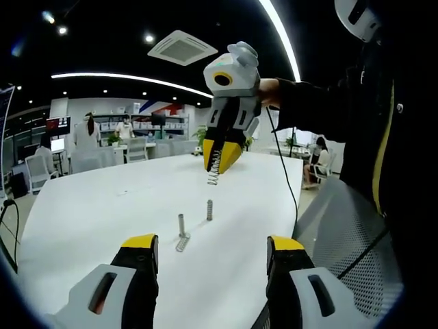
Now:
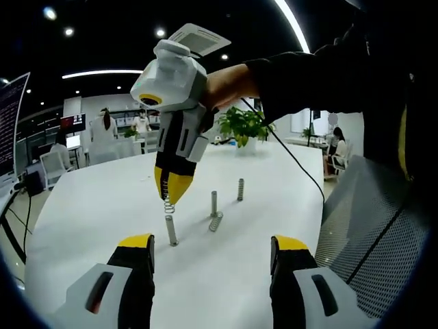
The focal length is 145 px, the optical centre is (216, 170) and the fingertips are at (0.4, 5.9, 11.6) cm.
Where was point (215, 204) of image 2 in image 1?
[183, 226]
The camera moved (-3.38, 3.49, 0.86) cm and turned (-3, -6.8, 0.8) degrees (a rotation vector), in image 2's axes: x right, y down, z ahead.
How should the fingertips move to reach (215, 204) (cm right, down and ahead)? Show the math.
In image 1: (183, 226)
Lens distortion: too large to triangulate
Depth ~ 30.0 cm
Right of the camera ~ 0.0 cm
Down from the camera ~ 7.3 cm
From the fingertips = (right, down, depth) - fingertips = (0.0, 7.3, 30.0) - (0.4, 5.9, 11.6) = (-0.4, 1.4, 18.4) cm
Between the fingers? no
